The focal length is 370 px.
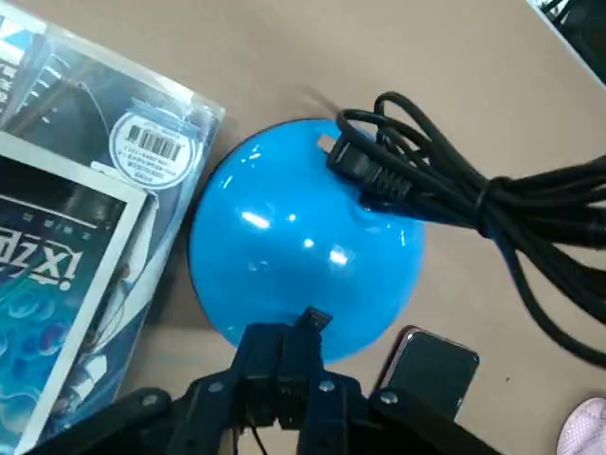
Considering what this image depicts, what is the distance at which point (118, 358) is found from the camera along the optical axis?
17.2cm

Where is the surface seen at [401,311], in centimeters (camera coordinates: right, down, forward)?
(6.3, 5.3, 24.2)

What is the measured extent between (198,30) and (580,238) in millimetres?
172

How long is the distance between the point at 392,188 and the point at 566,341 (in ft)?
0.256

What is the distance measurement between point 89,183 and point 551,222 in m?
0.166

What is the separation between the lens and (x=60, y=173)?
5.73 inches

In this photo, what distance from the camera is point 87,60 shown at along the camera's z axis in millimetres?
149

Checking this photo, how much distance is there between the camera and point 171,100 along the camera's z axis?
163mm

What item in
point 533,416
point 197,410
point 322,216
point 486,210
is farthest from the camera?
point 533,416

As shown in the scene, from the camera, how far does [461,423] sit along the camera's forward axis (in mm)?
281

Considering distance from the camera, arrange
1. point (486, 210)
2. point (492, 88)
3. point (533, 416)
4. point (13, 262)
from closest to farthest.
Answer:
point (486, 210) → point (13, 262) → point (492, 88) → point (533, 416)

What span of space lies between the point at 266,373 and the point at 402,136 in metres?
0.114

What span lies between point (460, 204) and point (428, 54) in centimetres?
14.0

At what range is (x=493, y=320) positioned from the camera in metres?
0.276

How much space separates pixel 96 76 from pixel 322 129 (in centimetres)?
10.2

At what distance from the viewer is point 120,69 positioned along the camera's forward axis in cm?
15.4

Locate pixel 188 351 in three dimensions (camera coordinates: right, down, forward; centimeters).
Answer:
(-6.2, 6.3, 19.2)

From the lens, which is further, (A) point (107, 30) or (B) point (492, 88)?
(B) point (492, 88)

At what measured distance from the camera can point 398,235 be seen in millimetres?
207

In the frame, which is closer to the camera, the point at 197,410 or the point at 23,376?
the point at 197,410

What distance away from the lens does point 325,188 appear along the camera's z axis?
0.183 m

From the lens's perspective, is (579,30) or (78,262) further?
(579,30)

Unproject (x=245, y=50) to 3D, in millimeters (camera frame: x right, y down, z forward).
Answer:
(-30, -89, 179)
